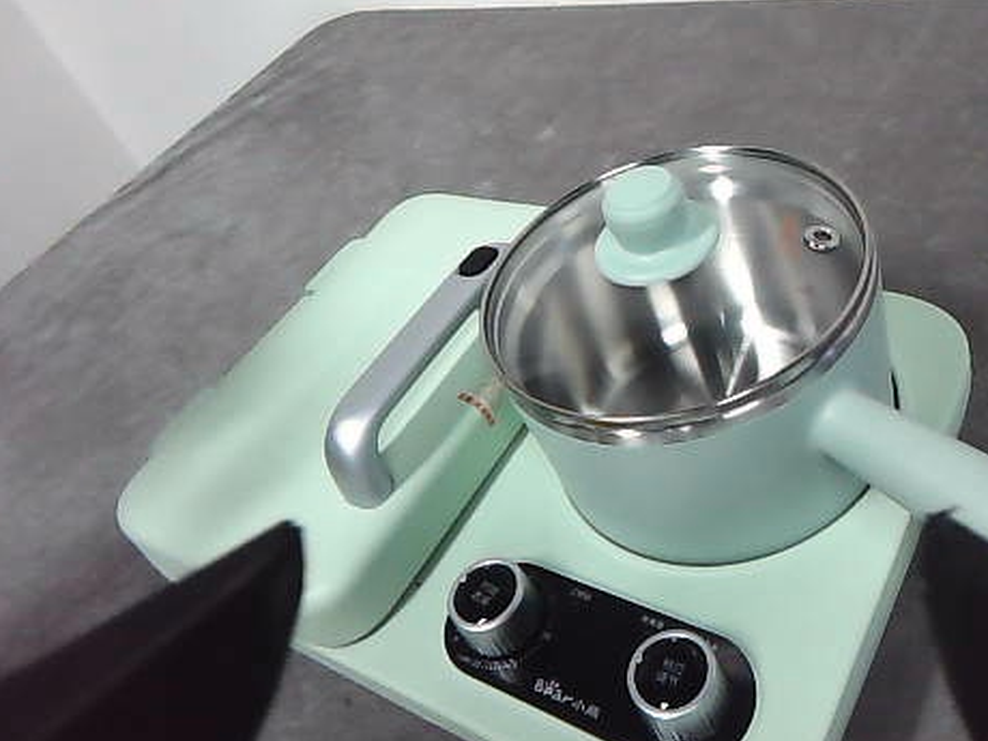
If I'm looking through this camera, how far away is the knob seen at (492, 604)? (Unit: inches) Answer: 14.9
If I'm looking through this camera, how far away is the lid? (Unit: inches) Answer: 13.9
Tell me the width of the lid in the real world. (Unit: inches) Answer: 4.0
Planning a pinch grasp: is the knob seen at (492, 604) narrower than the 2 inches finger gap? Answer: Yep.
